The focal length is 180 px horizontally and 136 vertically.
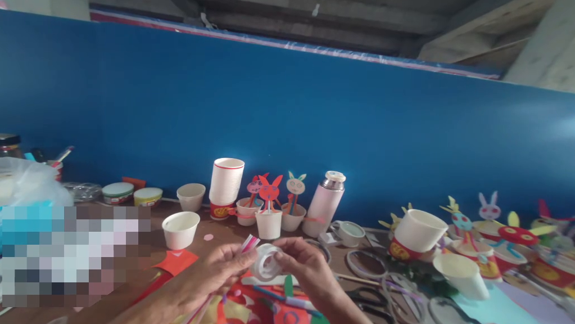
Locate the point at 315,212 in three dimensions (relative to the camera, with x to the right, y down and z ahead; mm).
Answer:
(70, 172, 487)

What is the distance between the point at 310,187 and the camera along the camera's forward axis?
1.942 feet

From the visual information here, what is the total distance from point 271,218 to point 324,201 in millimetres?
141

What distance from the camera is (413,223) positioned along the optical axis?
17.52 inches

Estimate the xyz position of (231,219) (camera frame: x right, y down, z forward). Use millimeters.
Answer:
(-160, 211, 517)

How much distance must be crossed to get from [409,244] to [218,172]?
0.50 meters

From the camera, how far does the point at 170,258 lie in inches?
14.78

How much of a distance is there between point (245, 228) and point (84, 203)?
442mm

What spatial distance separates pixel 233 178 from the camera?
1.459 feet

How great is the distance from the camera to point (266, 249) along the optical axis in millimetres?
295

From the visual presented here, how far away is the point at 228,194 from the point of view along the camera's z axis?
0.46 meters

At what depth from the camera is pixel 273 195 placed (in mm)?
484

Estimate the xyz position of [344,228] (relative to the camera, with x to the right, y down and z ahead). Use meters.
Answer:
(0.154, 0.235, 0.518)

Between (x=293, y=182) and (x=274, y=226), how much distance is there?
14.8 cm

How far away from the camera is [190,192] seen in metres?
0.47

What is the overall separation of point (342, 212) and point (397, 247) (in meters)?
0.17

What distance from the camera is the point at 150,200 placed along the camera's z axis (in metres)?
0.49
